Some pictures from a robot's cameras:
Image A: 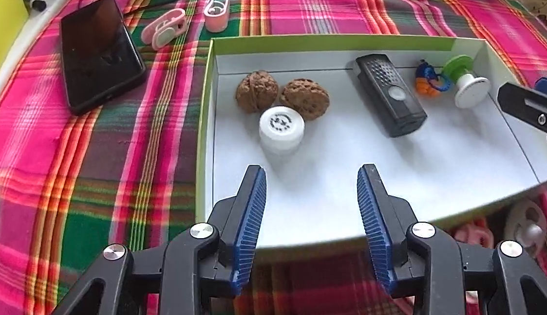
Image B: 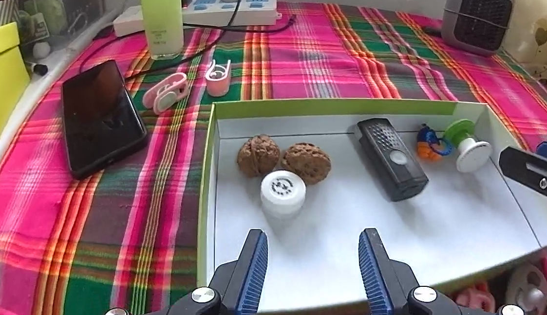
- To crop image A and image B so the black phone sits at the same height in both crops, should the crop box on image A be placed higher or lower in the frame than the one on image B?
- higher
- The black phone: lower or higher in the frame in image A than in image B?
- higher
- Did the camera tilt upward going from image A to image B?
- yes
